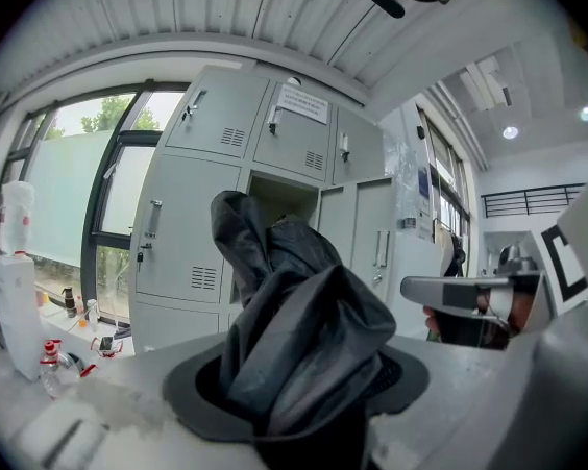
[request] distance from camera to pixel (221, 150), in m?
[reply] 0.430 m
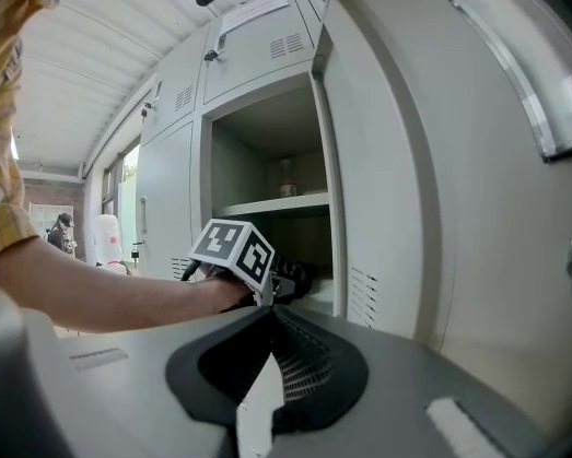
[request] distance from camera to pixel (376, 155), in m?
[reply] 0.115 m
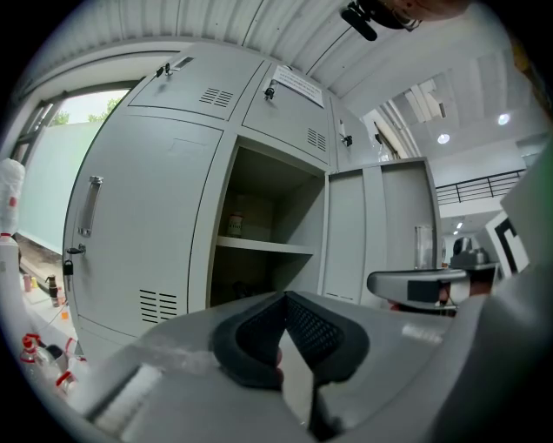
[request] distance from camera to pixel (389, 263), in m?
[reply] 0.206 m
